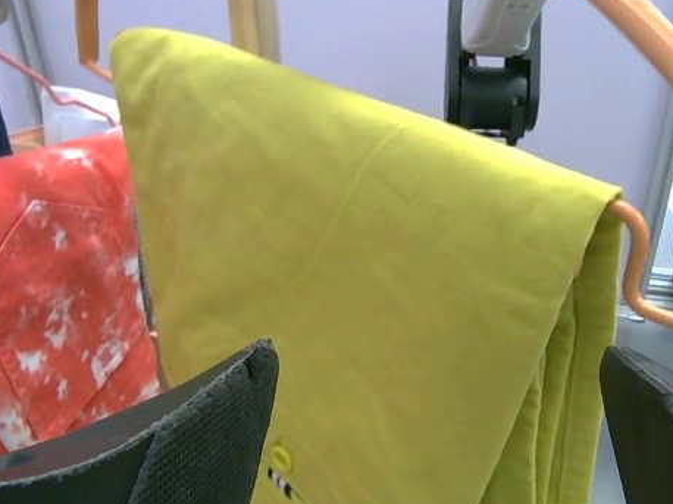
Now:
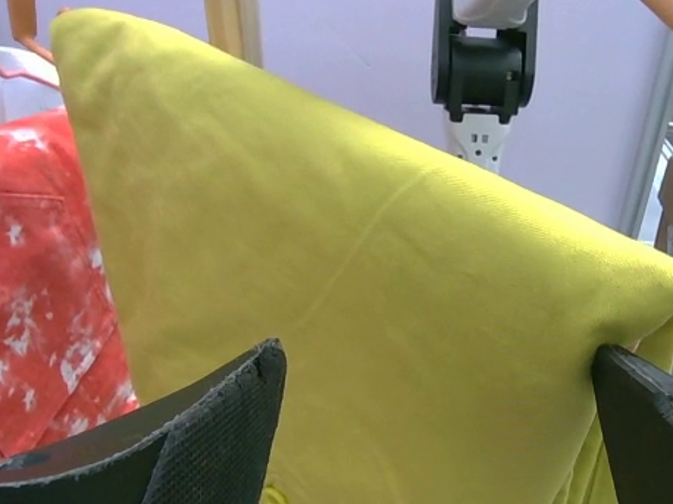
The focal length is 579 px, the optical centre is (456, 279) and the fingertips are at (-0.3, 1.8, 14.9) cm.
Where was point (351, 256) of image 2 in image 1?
[344, 205]
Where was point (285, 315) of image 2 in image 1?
[290, 270]
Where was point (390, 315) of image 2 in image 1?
[375, 254]
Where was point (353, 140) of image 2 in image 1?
[347, 107]
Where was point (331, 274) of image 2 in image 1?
[327, 224]
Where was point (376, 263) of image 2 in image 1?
[364, 208]
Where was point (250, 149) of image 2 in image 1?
[265, 123]
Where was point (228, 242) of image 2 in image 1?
[245, 208]
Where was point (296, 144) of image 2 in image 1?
[301, 115]
